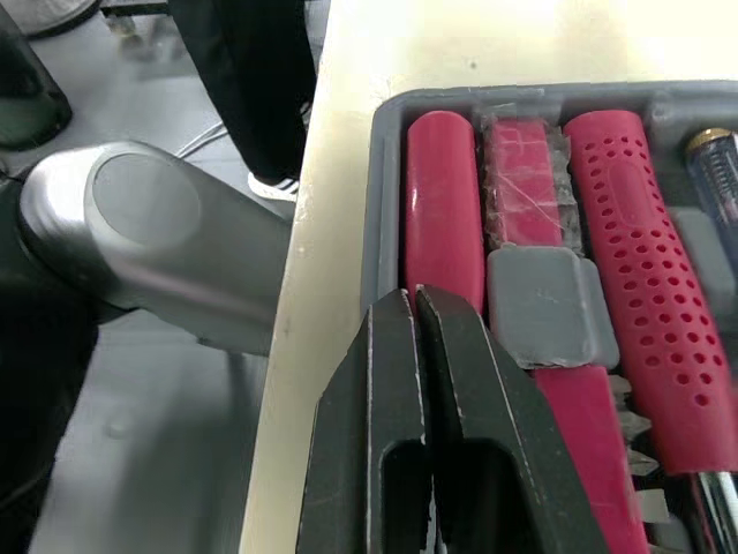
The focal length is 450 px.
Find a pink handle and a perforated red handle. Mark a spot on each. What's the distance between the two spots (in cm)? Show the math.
Pink handle: at (444, 248), depth ≈ 10.9 cm
Perforated red handle: at (672, 357), depth ≈ 9.7 cm
Offset in the image plane ≈ 5.4 cm
Depth offset = 10.9 - 9.7 = 1.2 cm
Straight-line distance = sqrt(offset in the image plane^2 + depth offset^2) = sqrt(5.4^2 + 1.2^2) = 5.5 cm
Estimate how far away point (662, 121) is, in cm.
13.0
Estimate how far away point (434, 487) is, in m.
0.064
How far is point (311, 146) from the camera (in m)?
0.162
